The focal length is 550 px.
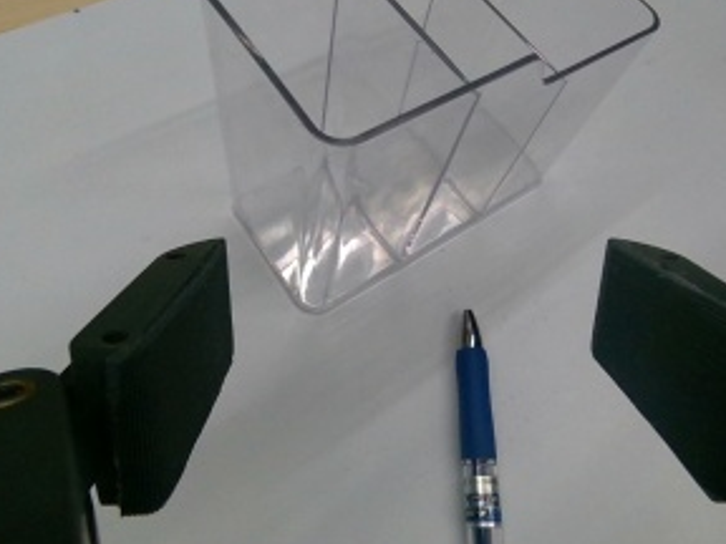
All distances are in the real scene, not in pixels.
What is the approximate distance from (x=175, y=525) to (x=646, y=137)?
0.856 ft

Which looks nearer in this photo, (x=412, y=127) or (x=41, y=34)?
(x=412, y=127)

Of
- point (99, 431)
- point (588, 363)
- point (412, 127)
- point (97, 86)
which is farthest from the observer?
point (97, 86)

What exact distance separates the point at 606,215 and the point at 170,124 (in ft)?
0.631

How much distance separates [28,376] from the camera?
71mm

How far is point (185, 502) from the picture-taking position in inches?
6.74

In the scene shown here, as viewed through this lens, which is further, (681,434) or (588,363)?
(588,363)

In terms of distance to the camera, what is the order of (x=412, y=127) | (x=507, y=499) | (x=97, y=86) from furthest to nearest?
(x=97, y=86) → (x=507, y=499) → (x=412, y=127)

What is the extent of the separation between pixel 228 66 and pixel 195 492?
0.417 feet

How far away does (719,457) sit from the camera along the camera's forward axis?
78 mm

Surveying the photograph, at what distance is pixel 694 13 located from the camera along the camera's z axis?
30.9cm

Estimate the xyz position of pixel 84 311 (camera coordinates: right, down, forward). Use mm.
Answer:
(-97, 14, 193)

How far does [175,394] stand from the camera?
8.2 centimetres

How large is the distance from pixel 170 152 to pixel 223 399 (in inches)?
4.12

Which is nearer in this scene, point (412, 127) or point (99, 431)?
point (99, 431)

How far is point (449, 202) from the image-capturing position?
0.621ft

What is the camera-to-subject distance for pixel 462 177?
0.171 meters

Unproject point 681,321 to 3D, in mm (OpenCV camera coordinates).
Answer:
(50, 8, 83)

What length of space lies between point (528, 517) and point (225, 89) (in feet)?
0.538

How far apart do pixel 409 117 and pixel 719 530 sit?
0.602 ft

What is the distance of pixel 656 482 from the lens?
0.630 feet

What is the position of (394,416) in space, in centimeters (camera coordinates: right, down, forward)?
(1.1, 5.0, 19.1)

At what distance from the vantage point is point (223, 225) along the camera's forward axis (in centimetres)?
21.4
